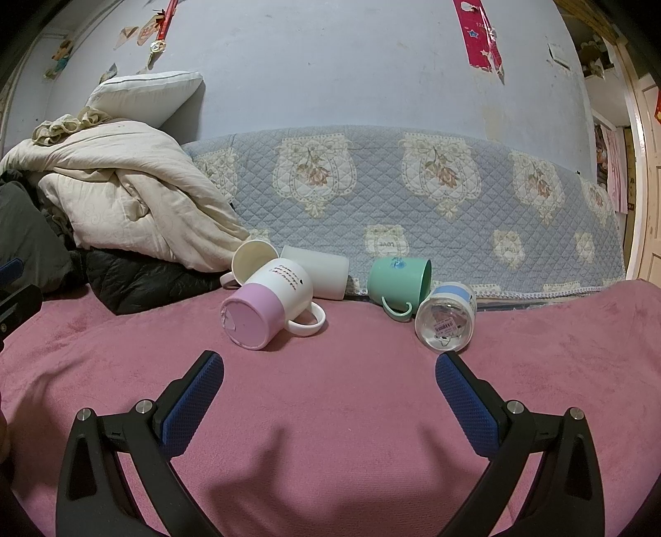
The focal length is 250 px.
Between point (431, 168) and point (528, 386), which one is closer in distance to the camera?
point (528, 386)

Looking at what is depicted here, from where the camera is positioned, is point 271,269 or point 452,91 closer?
point 271,269

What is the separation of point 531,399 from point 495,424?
0.208m

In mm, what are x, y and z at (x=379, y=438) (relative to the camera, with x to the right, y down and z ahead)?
(38, 126, 169)

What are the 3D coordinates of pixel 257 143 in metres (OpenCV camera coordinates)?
(-0.182, -0.340, 0.556)

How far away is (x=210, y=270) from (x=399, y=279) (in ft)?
1.020

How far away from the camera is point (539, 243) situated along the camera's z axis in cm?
45.6

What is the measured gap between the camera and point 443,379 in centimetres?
9.9

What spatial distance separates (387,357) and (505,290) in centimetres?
34.9

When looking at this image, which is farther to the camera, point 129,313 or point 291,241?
point 291,241

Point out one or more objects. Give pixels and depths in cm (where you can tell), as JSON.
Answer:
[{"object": "blue quilted backrest", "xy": [413, 193], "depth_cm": 50.9}, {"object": "pink blanket", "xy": [330, 392], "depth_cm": 21.8}, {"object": "cream mug", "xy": [252, 257], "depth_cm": 40.6}, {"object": "white cup", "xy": [318, 274]}, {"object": "blue band", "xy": [452, 291]}, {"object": "green mug", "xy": [398, 283], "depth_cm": 37.0}]

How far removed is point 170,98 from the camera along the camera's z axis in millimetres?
488

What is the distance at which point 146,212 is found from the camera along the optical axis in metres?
0.338

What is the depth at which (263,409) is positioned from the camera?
0.609 feet

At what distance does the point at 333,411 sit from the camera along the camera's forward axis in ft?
0.639

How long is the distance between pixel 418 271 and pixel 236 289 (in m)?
0.301

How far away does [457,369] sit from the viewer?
0.090 metres

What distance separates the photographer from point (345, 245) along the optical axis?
52.4 cm
